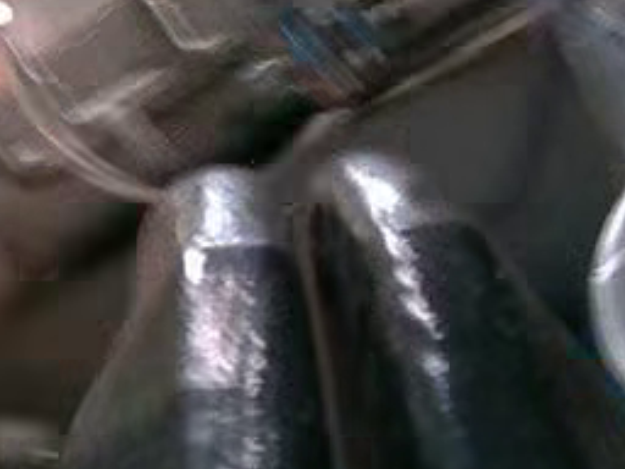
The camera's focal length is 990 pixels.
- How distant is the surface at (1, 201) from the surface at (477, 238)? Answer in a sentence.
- A string stretched from the surface at (477, 238) to the surface at (1, 201) would measure 65.1 cm.
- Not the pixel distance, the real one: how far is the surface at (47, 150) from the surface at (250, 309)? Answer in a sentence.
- The actual distance between the surface at (47, 150) and the surface at (250, 309) is close to 55.1 cm.
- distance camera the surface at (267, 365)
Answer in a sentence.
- The image puts the surface at (267, 365) at a depth of 6.3 cm.
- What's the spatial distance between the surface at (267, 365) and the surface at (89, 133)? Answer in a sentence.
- The straight-line distance between the surface at (267, 365) and the surface at (89, 133) is 55.3 cm.
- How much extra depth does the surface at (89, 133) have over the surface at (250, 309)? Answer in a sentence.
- The range offset of the surface at (89, 133) beyond the surface at (250, 309) is 52.7 cm.
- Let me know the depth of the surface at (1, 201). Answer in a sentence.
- From the viewpoint of this photo, the surface at (1, 201) is 68.2 cm away.
